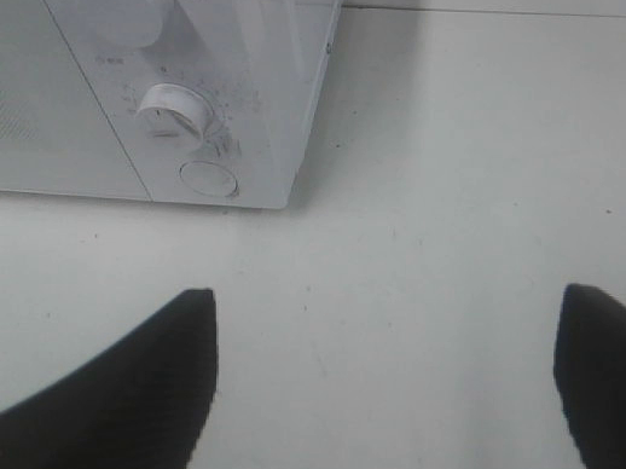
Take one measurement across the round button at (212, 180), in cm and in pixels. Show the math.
Physical size ≈ 3.7 cm
Edges: (181, 169), (238, 189)
Size in pixels = √((238 − 181)² + (189 − 169)²) = 60 px
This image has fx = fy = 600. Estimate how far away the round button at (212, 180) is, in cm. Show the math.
Distance from the camera = focal length × physical size / size in pixels = 600 × 3.7 / 60 = 37.0 cm
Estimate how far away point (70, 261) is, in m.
0.403
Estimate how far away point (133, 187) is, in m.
0.403
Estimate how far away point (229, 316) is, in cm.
37.6
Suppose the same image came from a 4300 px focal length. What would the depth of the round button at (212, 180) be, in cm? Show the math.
Distance from the camera = focal length × physical size / size in pixels = 4300 × 3.7 / 60 = 265.2 cm
